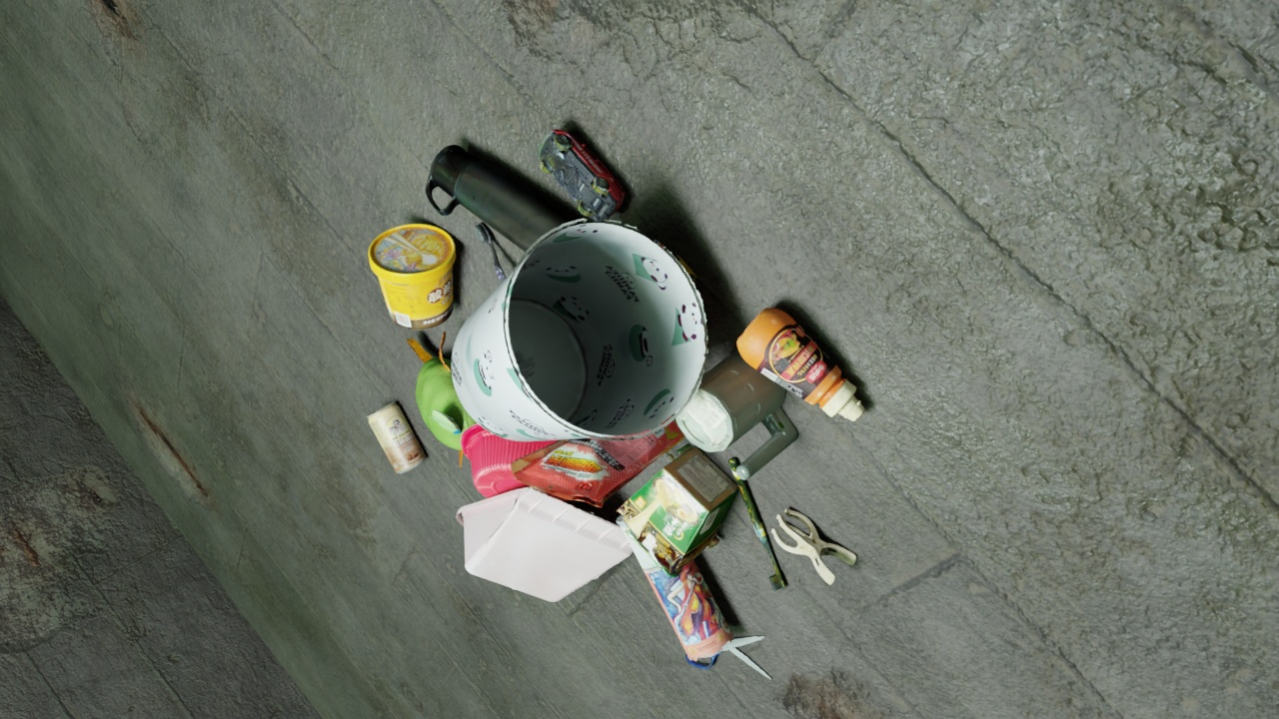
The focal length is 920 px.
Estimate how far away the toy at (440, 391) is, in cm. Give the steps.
Edges: (417, 338), (461, 465)
Real span parallel to the image plane ≈ 20.2 cm
Span in the image = √((461 − 417)² + (465 − 338)²) = 134 px
Distance from the camera = focal length × real span ÷ span in the image = 920 × 20.2 ÷ 134 = 138.7 cm
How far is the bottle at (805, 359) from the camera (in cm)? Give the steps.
Edges: (751, 321), (856, 420)
Real span parallel to the image plane ≈ 15.2 cm
Span in the image = √((856 − 751)² + (420 − 321)²) = 144 px
Distance from the camera = focal length × real span ÷ span in the image = 920 × 15.2 ÷ 144 = 97.1 cm
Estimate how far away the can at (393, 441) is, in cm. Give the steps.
Edges: (380, 408), (413, 469)
Real span parallel to the image plane ≈ 12.1 cm
Span in the image = √((413 − 380)² + (469 − 408)²) = 69 px
Distance from the camera = focal length × real span ÷ span in the image = 920 × 12.1 ÷ 69 = 161.3 cm
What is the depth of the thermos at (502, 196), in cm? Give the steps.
Edges: (435, 157), (579, 218)
Real span parallel to the image plane ≈ 19.6 cm
Span in the image = √((579 − 435)² + (218 − 157)²) = 156 px
Distance from the camera = focal length × real span ÷ span in the image = 920 × 19.6 ÷ 156 = 115.6 cm
